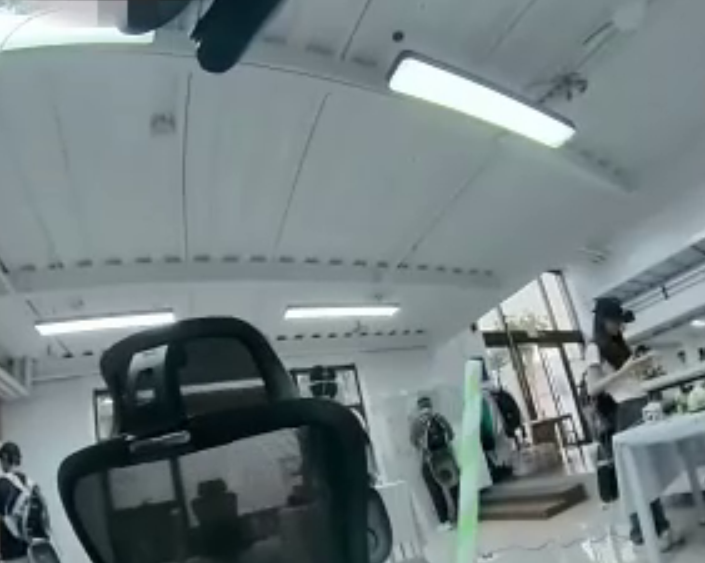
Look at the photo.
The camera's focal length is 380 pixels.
The scene depth at the point at x=141, y=253 is 287 centimeters.
The distance from the camera to the point at x=351, y=261 is 348 centimeters.
The z-distance from the camera to the point at x=271, y=441 is 47 centimeters.
How much farther the point at x=468, y=344 is than the point at x=628, y=66 from the camera: 283 centimeters.
The point at x=368, y=394 has a depth from the camera of 432 centimeters.
Seen from the camera, the point at x=646, y=128 lies at a depth of 223 centimeters.
Measured in 3D, the distance from the point at x=141, y=253 to the point at x=271, y=441 is 283 centimeters.
